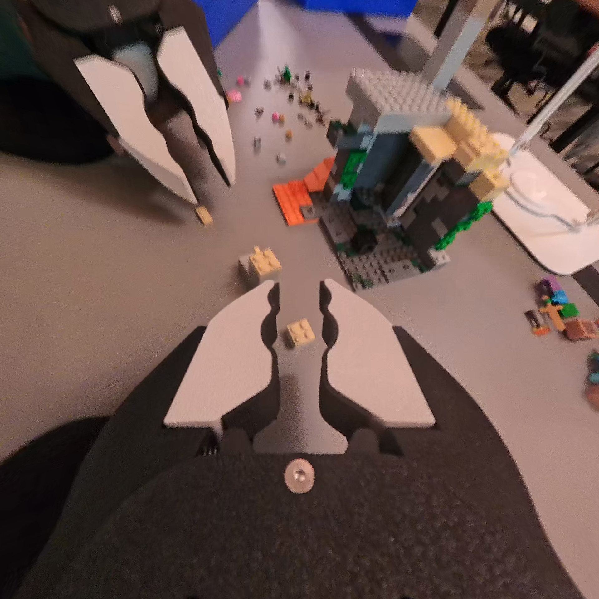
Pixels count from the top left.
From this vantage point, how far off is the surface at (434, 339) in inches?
~8.3 inches
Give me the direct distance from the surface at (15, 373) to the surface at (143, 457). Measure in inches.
~6.1 inches
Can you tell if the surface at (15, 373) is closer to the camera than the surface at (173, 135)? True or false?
true
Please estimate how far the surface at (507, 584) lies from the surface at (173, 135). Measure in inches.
~13.3 inches
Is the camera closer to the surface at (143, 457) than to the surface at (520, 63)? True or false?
true
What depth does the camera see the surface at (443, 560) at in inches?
~1.6 inches
